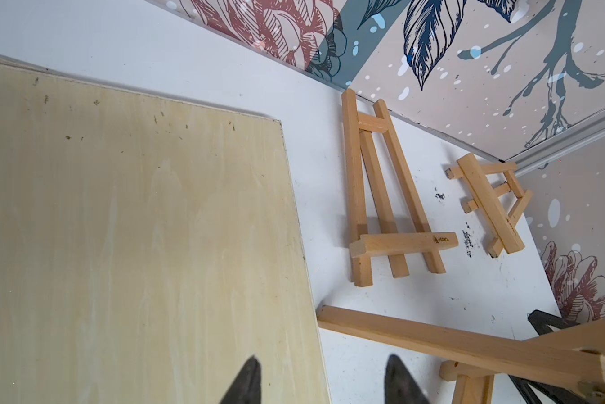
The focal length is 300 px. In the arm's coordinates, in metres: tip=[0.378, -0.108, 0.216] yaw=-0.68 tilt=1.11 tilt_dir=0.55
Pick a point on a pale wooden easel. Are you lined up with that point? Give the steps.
Pale wooden easel: pixel (585, 357)
Where the gripper would land if lowered vertically: (182, 382)
Gap right in the picture ≈ 0.173 m
Gap up in the picture ≈ 0.009 m
Picture right, in the arm's axes = (cos(yaw), sin(yaw)) = (cos(-0.68), sin(-0.68)) = (0.778, -0.629)
Picture up, in the arm's axes = (-sin(yaw), cos(yaw)) = (0.629, 0.778)
Move = gap right * picture right + gap up * picture up = 0.173 * (0.778, -0.629) + 0.009 * (0.629, 0.778) = (0.140, -0.102) m
New position = tip + move = (0.378, -0.108) + (0.140, -0.102) = (0.518, -0.210) m
Length of the move = sqrt(0.140^2 + (-0.102)^2) = 0.173 m
Lined up (within 0.02 m)? 0.173 >= 0.02, so no
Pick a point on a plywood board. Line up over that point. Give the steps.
Plywood board: pixel (100, 267)
Where the gripper would land if lowered vertically: (182, 382)
Gap right in the picture ≈ -0.074 m
Gap up in the picture ≈ 0.069 m
Picture right, in the arm's axes = (cos(yaw), sin(yaw)) = (cos(-0.68), sin(-0.68)) = (0.778, -0.629)
Picture up, in the arm's axes = (-sin(yaw), cos(yaw)) = (0.629, 0.778)
Move = gap right * picture right + gap up * picture up = -0.074 * (0.778, -0.629) + 0.069 * (0.629, 0.778) = (-0.014, 0.100) m
New position = tip + move = (0.378, -0.108) + (-0.014, 0.100) = (0.364, -0.008) m
Length of the move = sqrt((-0.014)^2 + 0.100^2) = 0.101 m
Lined up already (within 0.02 m)? 0.101 >= 0.02, so no
